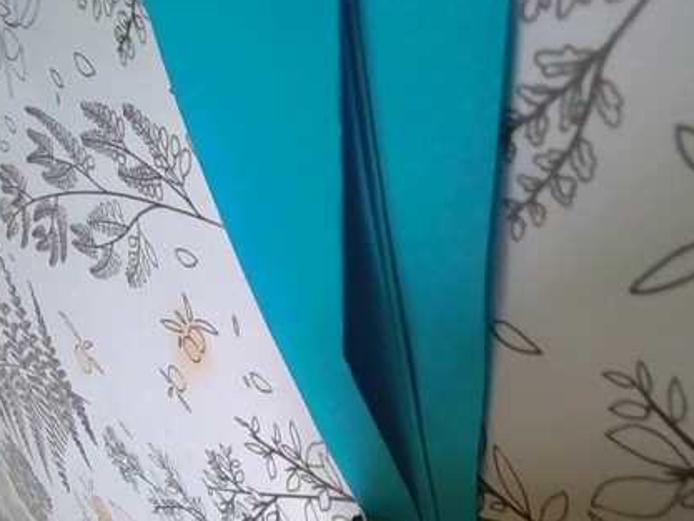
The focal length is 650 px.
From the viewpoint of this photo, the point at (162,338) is 123 mm away.
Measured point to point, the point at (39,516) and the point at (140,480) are 173 mm apart.
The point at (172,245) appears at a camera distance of 108 mm.
